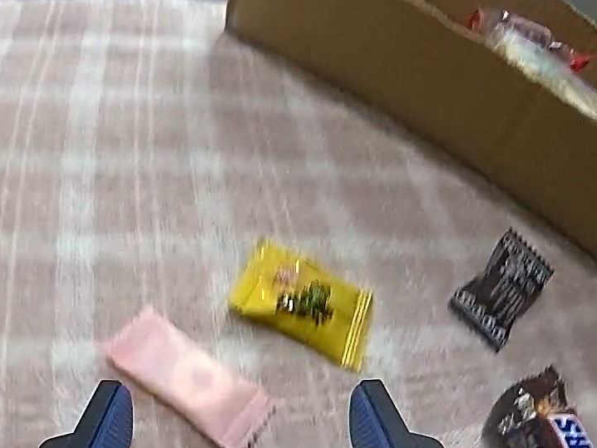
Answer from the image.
Which is nearest the camera out of the cardboard box and the yellow packet? Format: JSON
Answer: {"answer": "yellow packet"}
Does the width of the yellow packet exceed 0.04 m? Format: JSON
Answer: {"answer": false}
What is the maximum extent of the yellow packet? (Unit: meters) Format: JSON
Answer: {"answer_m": 0.047}
